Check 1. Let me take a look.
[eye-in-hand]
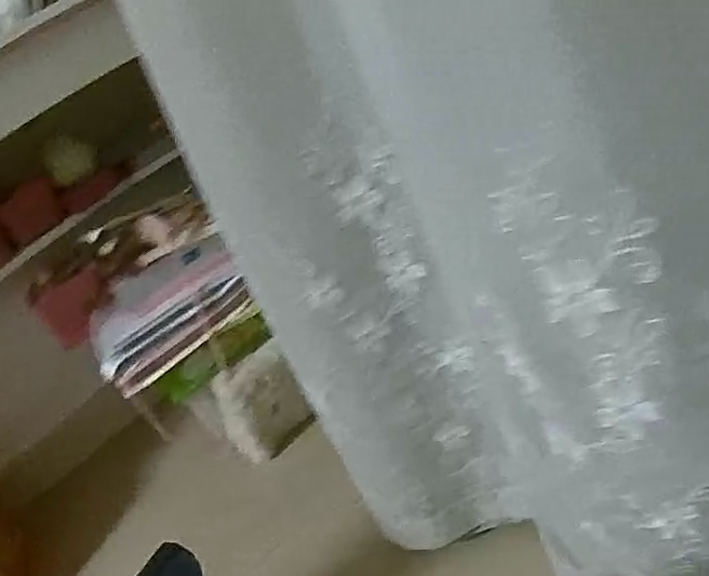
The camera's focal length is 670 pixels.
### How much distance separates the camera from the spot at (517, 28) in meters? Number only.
0.257

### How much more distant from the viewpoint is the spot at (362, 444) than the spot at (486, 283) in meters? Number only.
0.287

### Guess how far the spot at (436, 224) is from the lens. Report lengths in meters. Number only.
0.378

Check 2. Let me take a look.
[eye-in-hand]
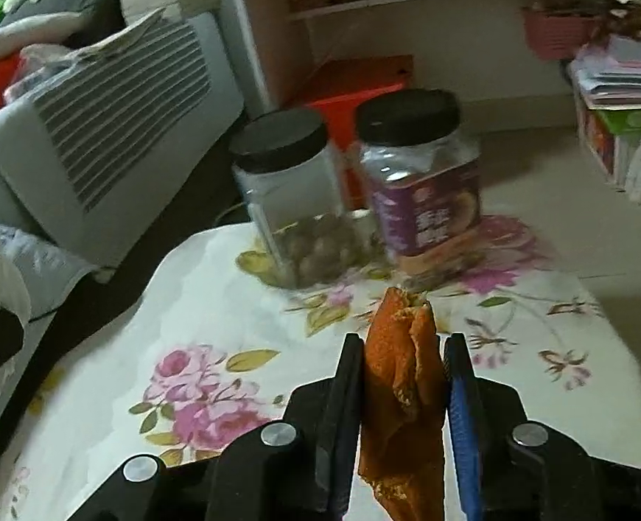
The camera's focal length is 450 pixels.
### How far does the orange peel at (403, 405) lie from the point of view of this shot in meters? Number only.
0.100

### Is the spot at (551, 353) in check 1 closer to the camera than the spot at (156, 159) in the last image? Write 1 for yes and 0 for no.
1

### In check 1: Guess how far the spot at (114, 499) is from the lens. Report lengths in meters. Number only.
1.145

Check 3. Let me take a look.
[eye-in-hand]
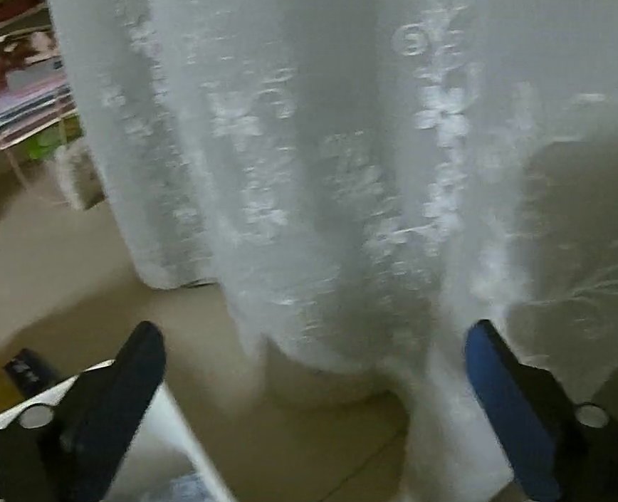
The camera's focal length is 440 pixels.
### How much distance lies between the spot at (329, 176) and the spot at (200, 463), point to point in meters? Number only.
0.215

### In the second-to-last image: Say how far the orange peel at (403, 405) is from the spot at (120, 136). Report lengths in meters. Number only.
0.800

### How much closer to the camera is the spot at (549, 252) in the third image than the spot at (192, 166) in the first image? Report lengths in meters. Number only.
0.440

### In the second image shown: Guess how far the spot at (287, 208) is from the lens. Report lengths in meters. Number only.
0.415

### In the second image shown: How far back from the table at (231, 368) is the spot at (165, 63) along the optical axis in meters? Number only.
0.449

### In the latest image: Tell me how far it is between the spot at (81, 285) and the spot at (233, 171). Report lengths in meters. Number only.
0.611

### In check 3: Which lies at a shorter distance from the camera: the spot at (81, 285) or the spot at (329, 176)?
spot at (329, 176)

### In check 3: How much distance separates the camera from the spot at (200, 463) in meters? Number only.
0.269

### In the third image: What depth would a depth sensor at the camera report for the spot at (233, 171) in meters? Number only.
0.299

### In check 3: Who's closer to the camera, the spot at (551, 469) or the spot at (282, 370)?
spot at (551, 469)

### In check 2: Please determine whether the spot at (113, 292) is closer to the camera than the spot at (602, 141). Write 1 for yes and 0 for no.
1

